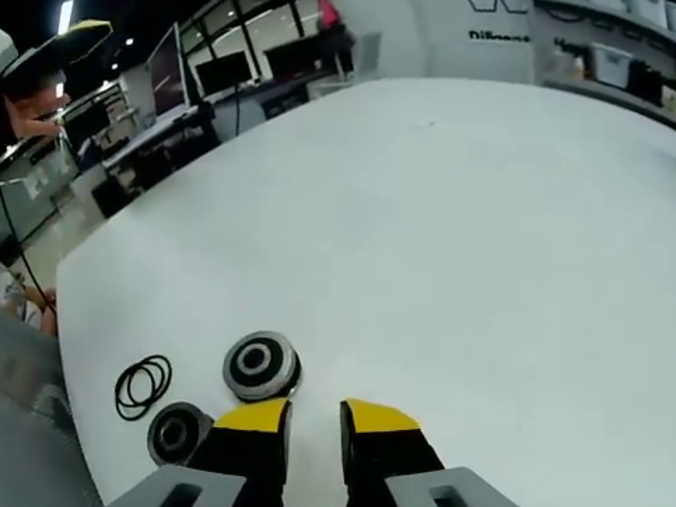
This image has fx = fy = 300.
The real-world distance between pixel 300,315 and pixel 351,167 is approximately 0.229 m.
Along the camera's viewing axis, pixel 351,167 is 0.361 m out.
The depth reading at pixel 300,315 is 0.193 m.
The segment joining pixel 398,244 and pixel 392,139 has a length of 0.255 m.
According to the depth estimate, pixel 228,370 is 0.144 m from the camera.
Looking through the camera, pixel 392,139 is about 0.421 m away.
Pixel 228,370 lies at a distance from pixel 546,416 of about 0.171 m.
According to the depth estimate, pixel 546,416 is 0.104 m from the camera.
